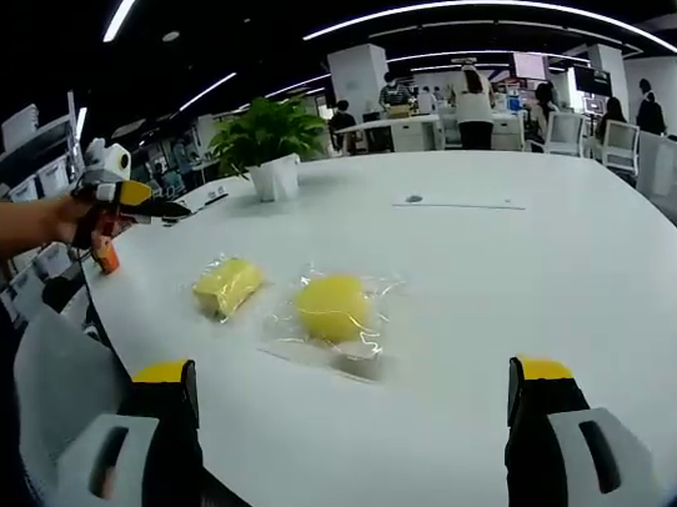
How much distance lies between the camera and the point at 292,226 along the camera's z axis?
1.927 feet

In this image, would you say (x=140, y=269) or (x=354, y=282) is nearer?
(x=354, y=282)

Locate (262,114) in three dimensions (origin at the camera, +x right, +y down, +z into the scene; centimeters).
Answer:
(-22.2, -39.7, 65.9)

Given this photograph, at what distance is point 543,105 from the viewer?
1.604m

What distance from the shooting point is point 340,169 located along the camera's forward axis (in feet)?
3.265

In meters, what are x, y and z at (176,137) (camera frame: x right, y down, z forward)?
(-3.945, -2.738, 5.033)

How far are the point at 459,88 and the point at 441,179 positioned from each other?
2140mm

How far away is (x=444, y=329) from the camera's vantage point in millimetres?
254

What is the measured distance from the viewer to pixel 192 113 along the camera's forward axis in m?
4.995

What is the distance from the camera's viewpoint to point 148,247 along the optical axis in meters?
0.768

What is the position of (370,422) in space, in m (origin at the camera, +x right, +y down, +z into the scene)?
(0.025, 0.142, 0.187)

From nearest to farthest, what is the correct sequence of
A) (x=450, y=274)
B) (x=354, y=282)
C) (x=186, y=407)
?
(x=186, y=407), (x=354, y=282), (x=450, y=274)

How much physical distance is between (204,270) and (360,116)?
5.620 metres

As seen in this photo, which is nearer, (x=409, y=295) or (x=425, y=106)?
(x=409, y=295)

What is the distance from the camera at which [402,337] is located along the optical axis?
260 mm

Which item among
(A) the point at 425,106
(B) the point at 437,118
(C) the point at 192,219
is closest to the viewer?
(C) the point at 192,219

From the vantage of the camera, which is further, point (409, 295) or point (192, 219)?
point (192, 219)

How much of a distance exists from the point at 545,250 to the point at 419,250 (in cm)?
20.5

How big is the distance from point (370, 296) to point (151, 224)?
1.290 meters

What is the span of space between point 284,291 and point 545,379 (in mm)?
349

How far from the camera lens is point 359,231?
492 mm

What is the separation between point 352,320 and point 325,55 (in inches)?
250.38

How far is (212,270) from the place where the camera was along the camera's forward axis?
0.402 m
